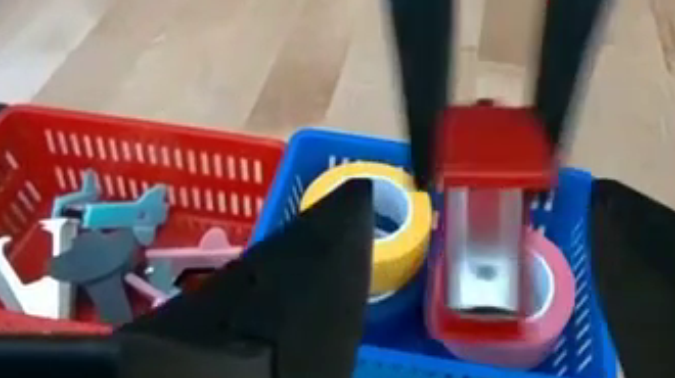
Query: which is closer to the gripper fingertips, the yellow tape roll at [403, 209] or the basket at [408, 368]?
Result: The basket.
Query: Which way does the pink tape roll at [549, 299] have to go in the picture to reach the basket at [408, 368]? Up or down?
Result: Down.
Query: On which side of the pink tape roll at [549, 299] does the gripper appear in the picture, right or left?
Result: Left.
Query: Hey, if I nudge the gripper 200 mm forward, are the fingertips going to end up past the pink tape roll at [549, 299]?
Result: Yes.
